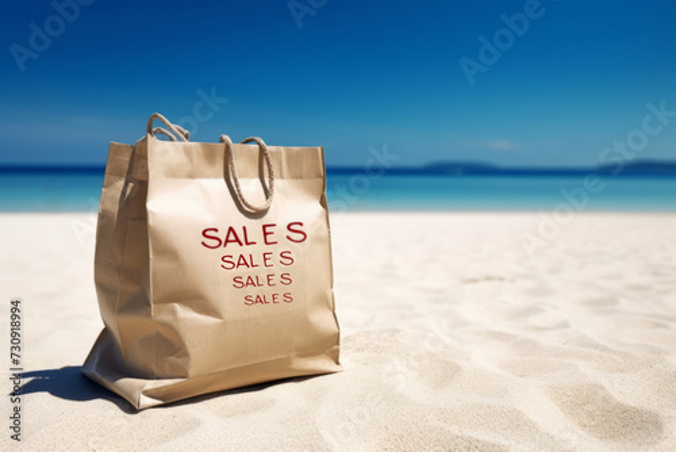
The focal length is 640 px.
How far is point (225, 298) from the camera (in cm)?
87.5
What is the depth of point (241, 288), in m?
0.888
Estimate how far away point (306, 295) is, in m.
0.934
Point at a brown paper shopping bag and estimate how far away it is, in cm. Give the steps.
Position in the image: (210, 268)
Edge pixels: (183, 398), (248, 138)
Apparent size = √((248 − 183)² + (398 − 138)²) = 268 px
Physical size ≈ 37.0 cm
Distance = focal length × physical size ÷ apparent size = 640 × 37.0 ÷ 268 = 88.4 cm
